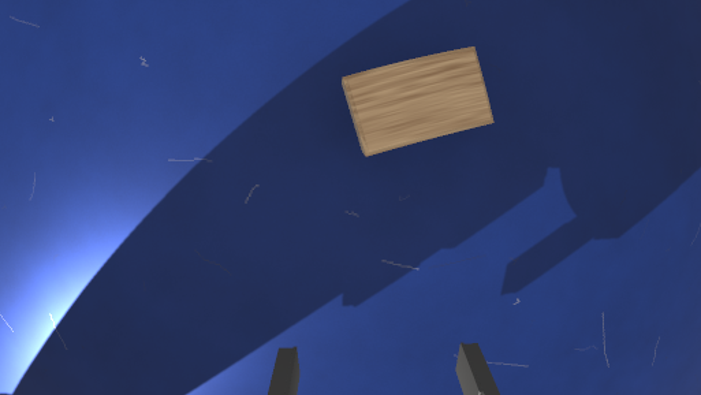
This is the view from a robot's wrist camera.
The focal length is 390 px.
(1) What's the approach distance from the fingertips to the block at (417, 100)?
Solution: 1.3 cm
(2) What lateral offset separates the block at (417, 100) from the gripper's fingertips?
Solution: right: 1.2 cm
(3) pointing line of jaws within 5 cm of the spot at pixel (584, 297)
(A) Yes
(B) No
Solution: B
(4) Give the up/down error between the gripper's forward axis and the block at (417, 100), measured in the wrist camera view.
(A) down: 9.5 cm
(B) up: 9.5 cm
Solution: B
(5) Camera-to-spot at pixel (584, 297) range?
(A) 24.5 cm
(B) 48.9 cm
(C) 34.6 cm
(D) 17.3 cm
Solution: D
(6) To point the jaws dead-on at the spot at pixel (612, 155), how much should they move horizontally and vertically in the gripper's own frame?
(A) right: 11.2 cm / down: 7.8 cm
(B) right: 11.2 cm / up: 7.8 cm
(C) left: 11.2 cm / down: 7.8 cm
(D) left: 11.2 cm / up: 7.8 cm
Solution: B
